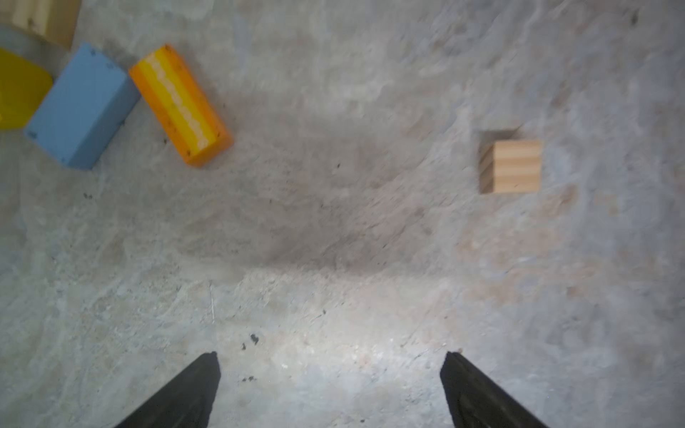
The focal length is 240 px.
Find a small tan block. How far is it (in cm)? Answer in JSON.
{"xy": [510, 167], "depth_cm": 14.7}
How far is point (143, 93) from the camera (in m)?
0.136
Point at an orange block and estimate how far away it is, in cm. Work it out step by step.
Location: (196, 130)
Opposite edges: (159, 120), (202, 92)
Size in pixels = sqrt((202 - 159)^2 + (120 - 92)^2) = 51 px
Actual size: about 2.9 cm
Distance from the camera = focal length * actual size / size in pixels = 240 * 2.9 / 51 = 13.6 cm
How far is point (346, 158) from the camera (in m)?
0.157
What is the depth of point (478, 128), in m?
0.159
